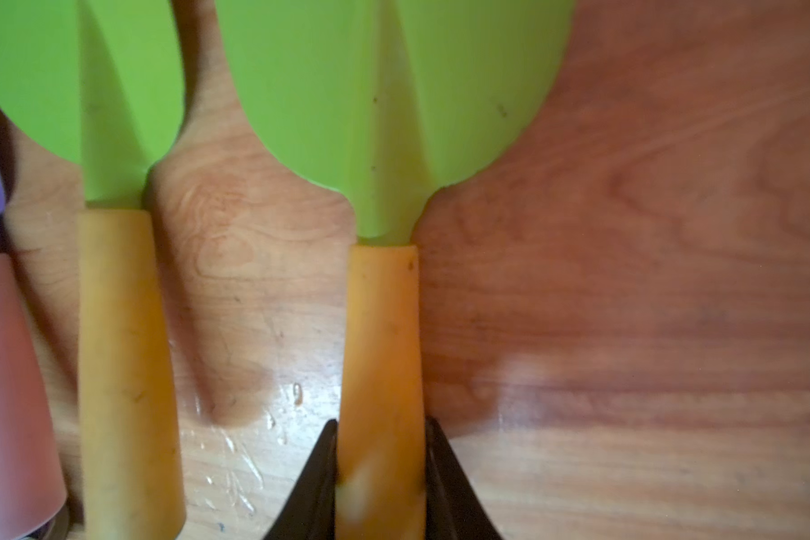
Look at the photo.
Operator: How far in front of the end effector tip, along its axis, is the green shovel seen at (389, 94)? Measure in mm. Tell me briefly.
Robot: Something like 10 millimetres.
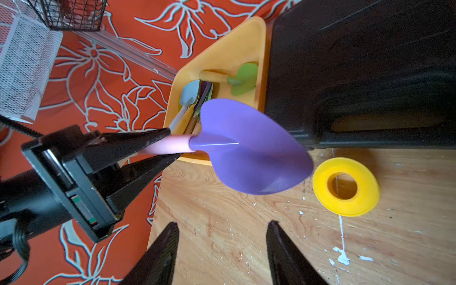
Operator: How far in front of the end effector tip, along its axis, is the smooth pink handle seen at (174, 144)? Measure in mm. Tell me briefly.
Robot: Something like 88 millimetres.
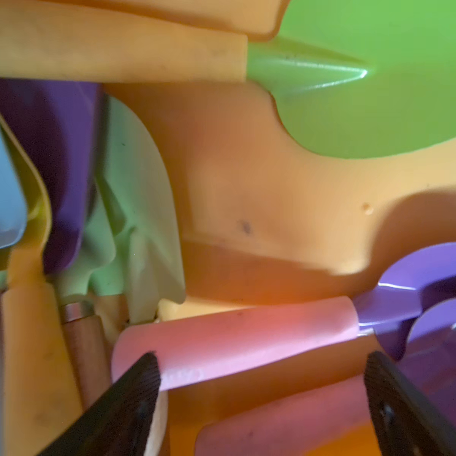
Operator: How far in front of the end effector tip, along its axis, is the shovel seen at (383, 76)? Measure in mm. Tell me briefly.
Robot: Something like 52 millimetres.
